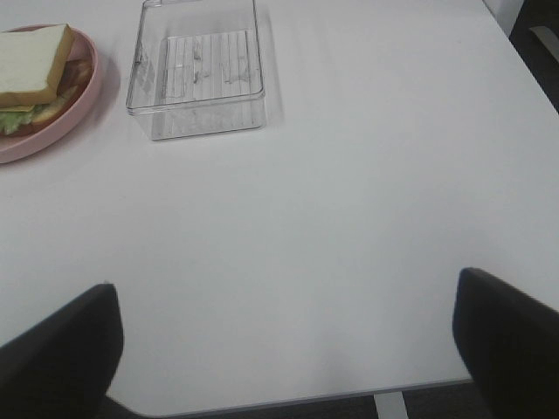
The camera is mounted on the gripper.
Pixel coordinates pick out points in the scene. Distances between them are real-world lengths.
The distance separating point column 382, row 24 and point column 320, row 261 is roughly 32.2 cm.
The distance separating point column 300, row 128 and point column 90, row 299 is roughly 35.4 cm.
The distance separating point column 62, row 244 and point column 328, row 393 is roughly 25.6 cm.
